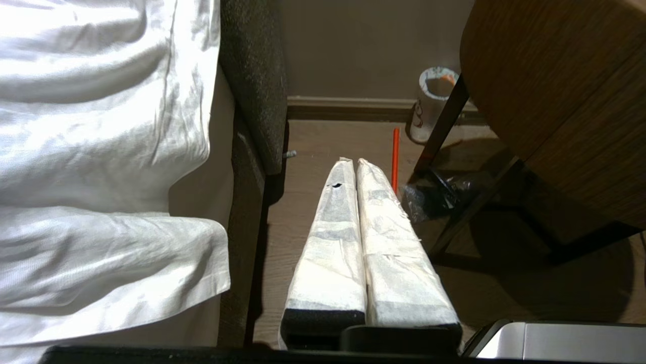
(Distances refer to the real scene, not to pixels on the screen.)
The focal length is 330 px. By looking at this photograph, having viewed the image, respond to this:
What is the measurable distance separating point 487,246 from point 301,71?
59.2 centimetres

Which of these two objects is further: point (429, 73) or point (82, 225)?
point (429, 73)

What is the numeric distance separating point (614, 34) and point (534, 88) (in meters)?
0.07

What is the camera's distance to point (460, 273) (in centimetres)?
71.7

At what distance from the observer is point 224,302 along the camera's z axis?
0.44 metres

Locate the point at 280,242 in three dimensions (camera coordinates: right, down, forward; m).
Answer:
(-0.108, 0.126, 0.751)

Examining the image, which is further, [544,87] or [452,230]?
[452,230]

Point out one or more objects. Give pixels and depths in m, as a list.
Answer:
- paper cup (434,101): 0.728 m

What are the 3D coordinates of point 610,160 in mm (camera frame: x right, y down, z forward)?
(226, -22, 262)

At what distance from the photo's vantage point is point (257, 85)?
1.544 ft

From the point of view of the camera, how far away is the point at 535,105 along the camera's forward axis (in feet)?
0.95

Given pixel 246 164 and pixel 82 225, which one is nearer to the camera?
pixel 82 225

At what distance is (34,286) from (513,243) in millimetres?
819

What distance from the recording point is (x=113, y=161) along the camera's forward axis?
184 mm

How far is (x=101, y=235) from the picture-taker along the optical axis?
0.551 feet

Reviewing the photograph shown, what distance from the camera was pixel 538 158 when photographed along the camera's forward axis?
0.31 meters

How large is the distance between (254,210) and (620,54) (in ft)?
1.71

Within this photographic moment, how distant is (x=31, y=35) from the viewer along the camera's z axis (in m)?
0.17
